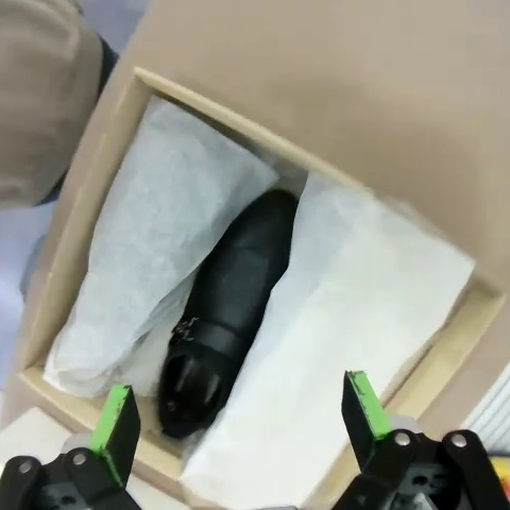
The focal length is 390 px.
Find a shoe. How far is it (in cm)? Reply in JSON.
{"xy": [223, 308], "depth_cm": 35.8}
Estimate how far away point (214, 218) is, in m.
0.347
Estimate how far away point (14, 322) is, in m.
1.662
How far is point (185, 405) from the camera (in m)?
0.363
